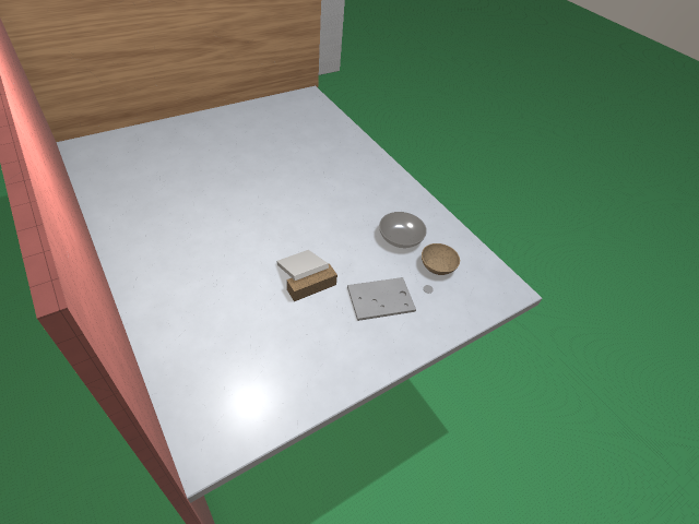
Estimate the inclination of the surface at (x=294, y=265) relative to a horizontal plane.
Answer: 26 deg
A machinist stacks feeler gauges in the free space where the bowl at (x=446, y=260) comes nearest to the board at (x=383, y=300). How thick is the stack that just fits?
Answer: 0.059 m
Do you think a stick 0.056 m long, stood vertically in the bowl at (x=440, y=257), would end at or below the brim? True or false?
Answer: False
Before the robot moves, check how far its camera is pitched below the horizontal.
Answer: 48 deg
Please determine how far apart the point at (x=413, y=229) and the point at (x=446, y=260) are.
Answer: 0.121 m
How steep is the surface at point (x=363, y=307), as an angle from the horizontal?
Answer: 0 deg
